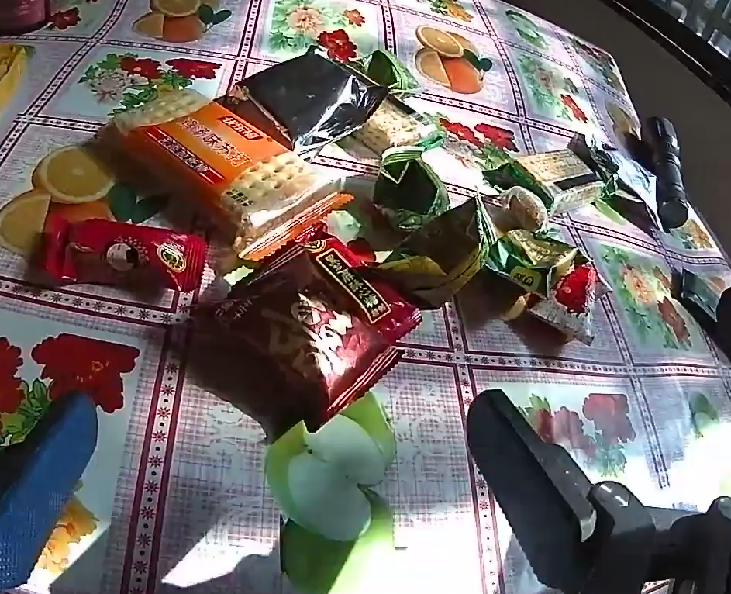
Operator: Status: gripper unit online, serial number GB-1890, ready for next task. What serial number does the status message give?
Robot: GB-1890
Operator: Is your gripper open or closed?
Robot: Open
Operator: Need depth of the flowered tablecloth at (206, 511) from the camera. [inches] No need to be exact.
Robot: About 6 inches
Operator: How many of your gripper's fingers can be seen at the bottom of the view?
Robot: Two
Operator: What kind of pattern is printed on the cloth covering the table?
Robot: Flowers and fruit in a grid
